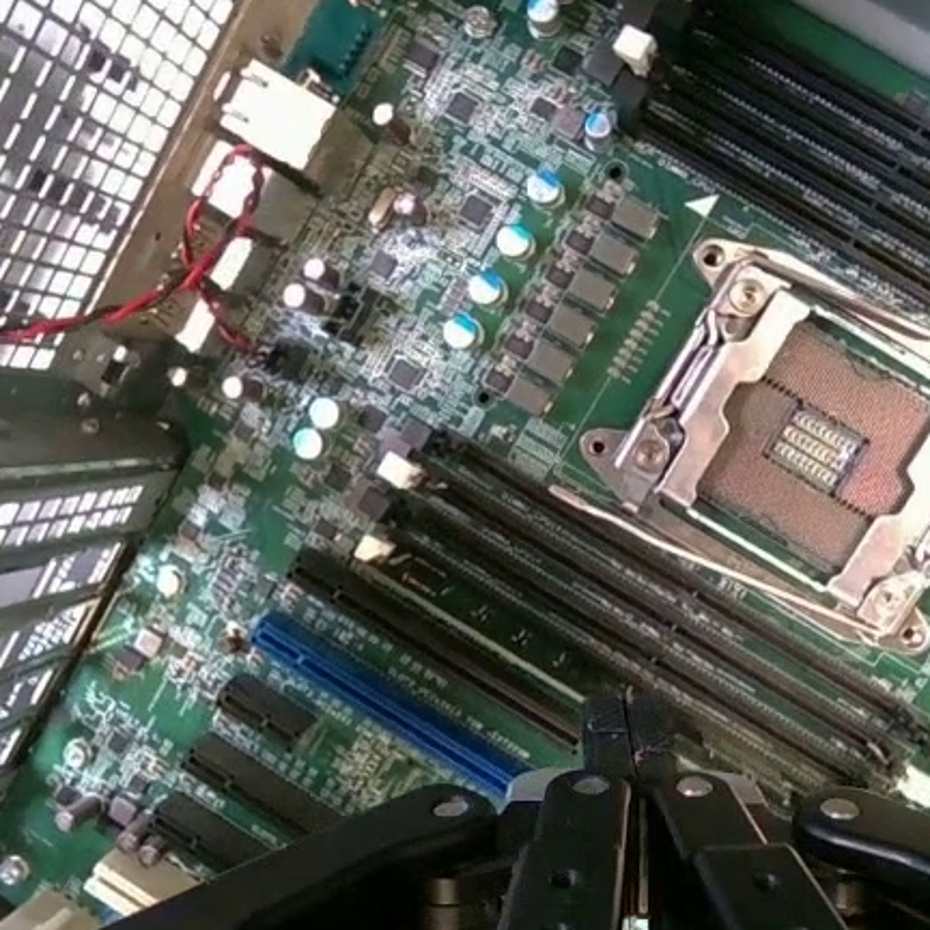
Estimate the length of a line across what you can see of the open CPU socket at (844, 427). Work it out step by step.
Real span ≈ 7.5 cm
Endpoints: (758, 581), (906, 318)
Span in pixels = √((906 − 758)² + (581 − 318)²) = 302 px
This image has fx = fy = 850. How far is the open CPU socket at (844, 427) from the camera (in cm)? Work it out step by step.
Distance = focal length × real span / span in pixels = 850 × 7.5 / 302 = 21.1 cm
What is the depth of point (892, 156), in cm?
20.3
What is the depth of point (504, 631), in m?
0.220
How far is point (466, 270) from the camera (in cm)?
21.9
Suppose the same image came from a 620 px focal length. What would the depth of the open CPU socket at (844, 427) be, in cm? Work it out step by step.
Distance = focal length × real span / span in pixels = 620 × 7.5 / 302 = 15.4 cm
